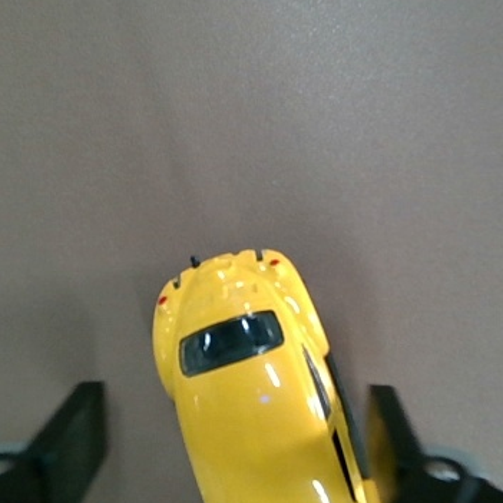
The depth of the yellow beetle car is 13.4 cm.
